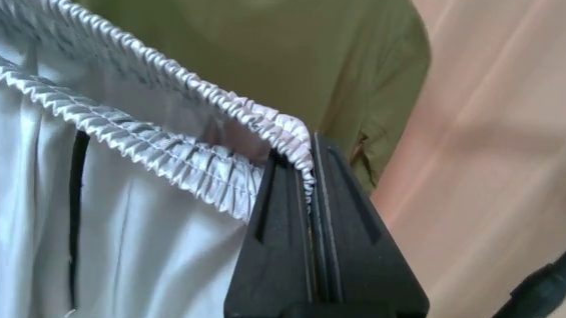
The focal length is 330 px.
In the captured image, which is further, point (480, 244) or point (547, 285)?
point (480, 244)

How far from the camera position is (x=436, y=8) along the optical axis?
48.9cm

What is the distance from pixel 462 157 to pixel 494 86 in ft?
0.405

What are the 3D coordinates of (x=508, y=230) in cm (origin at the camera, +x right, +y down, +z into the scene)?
(39.5, 12.6, 56.7)

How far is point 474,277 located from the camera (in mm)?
622

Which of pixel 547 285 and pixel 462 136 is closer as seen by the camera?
pixel 547 285

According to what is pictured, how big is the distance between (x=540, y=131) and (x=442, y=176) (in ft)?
0.513

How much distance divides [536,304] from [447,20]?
0.396m

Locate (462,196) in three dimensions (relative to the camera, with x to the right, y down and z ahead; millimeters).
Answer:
(317, 67, 574)

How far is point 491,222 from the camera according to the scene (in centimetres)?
57.3

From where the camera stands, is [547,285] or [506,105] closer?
[547,285]

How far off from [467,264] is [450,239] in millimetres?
62

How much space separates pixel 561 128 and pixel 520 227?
0.591 feet

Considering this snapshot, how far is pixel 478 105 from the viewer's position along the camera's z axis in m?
0.514

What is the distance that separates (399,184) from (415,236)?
4.42 inches

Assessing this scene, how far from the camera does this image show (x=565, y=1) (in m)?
0.429

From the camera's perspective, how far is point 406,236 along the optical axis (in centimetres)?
64.4

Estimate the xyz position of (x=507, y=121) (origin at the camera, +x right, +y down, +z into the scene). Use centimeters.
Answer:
(35.0, -5.8, 50.5)

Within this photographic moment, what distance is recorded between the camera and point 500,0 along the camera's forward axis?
456 millimetres

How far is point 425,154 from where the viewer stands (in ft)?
1.885

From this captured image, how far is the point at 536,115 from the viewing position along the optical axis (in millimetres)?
488
